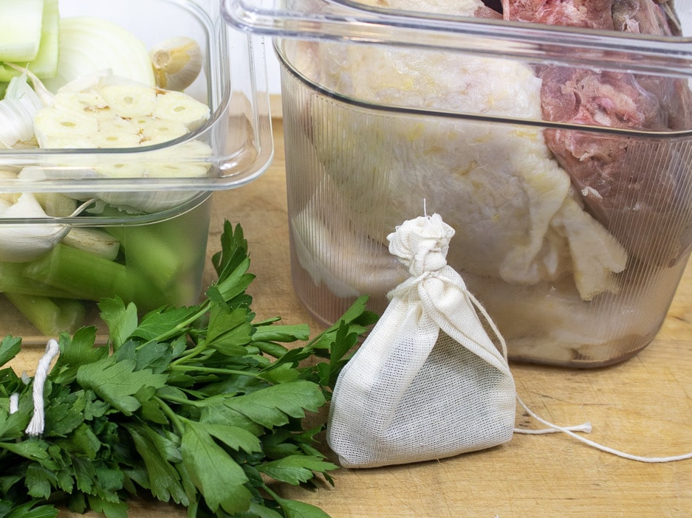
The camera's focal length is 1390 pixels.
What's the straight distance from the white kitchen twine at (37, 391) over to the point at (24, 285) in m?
About 0.066m, straight-line.

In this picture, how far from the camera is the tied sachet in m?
About 0.488m from the camera.

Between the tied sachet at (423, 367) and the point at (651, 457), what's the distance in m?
Estimated: 0.095m.

